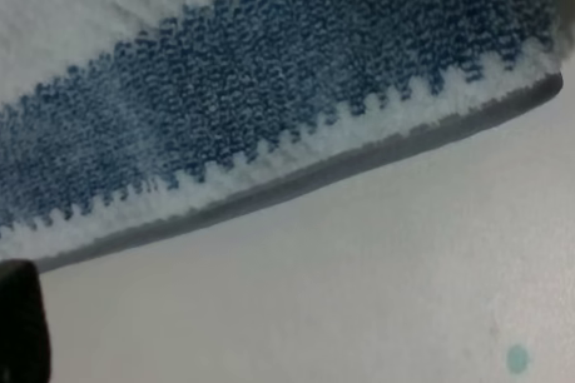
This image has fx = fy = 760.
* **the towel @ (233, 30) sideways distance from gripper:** Left 2.9 cm
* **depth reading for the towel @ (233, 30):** 21.5 cm
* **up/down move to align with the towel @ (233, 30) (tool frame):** Up 1.6 cm
